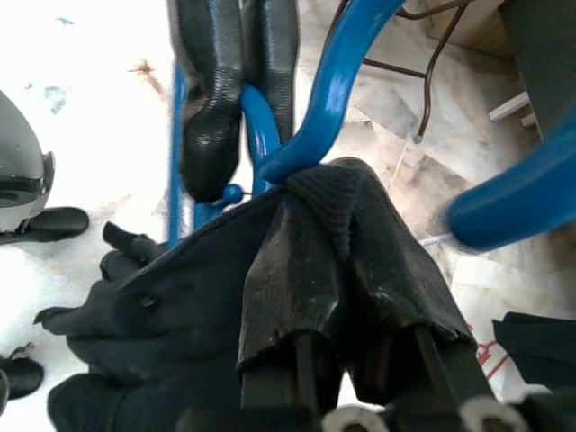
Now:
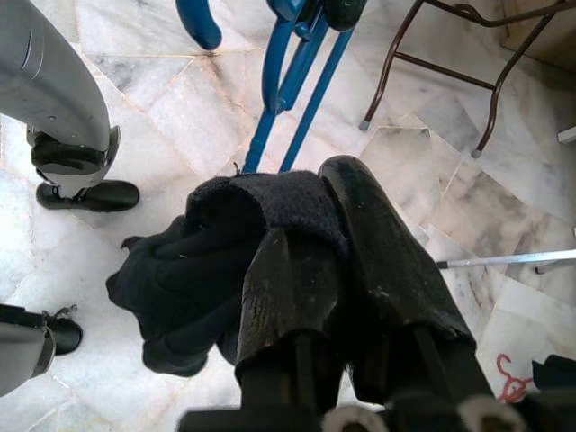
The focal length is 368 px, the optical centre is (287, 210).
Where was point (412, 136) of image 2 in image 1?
[356, 129]
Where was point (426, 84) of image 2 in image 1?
[363, 78]
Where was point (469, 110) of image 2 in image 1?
[406, 99]
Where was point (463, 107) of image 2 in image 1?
[401, 97]
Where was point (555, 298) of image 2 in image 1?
[505, 264]
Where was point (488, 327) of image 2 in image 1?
hidden
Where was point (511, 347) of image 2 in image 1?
[472, 315]
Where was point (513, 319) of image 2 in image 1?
[470, 290]
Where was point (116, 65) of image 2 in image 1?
[47, 88]
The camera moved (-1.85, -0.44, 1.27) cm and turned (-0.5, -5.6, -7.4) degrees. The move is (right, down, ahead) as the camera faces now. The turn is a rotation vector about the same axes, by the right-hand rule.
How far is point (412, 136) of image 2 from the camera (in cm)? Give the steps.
In image 1: (356, 129)
Lens distortion: small
Corrected for the turn = (356, 129) rotated by (0.5, 5.6, 7.4) degrees = (405, 136)
Disparity in x = 405 − 412 = -7 px, too small to triangulate
Depth ≈ 111.0 cm
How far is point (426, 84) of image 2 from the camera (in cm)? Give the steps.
In image 1: (363, 78)
Lens distortion: small
Corrected for the turn = (363, 78) rotated by (0.5, 5.6, 7.4) degrees = (419, 84)
Disparity in x = 419 − 426 = -7 px, too small to triangulate
Depth ≈ 118.1 cm
